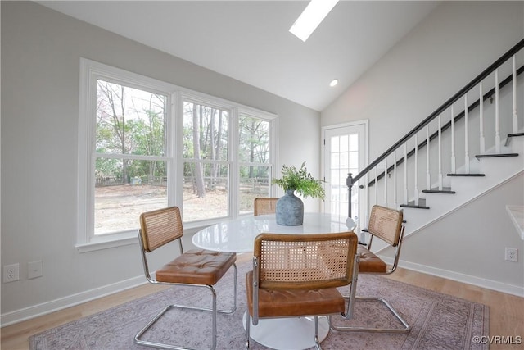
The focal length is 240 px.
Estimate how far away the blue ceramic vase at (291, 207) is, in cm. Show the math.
Edges: (289, 189), (289, 226)
Actual size ≈ 27.4 cm
Apparent size = 226 - 189 = 37 px
Depth = focal length · actual size / apparent size = 240 · 27.4 / 37 = 177.7 cm
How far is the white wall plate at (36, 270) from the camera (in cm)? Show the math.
Edges: (35, 261), (35, 278)
Actual size ≈ 13.3 cm
Apparent size = 278 - 261 = 17 px
Depth = focal length · actual size / apparent size = 240 · 13.3 / 17 = 187.8 cm
